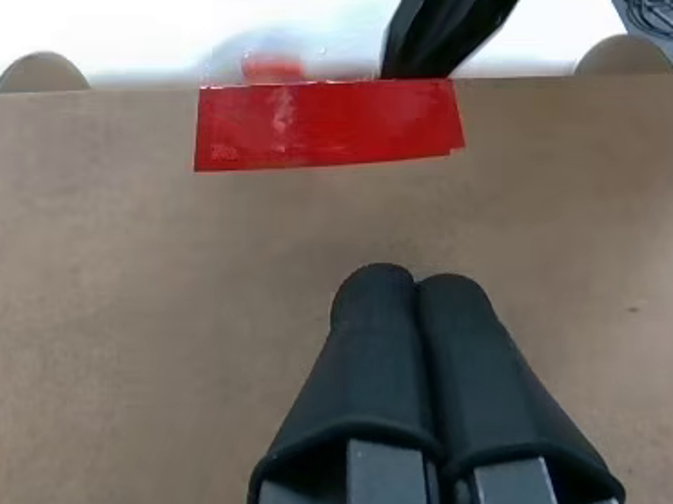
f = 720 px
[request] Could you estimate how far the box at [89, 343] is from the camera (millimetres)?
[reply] 110 mm
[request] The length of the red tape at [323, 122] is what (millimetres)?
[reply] 51 mm
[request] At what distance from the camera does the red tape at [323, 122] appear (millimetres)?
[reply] 141 mm
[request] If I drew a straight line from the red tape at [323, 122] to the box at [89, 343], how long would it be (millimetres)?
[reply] 61 mm
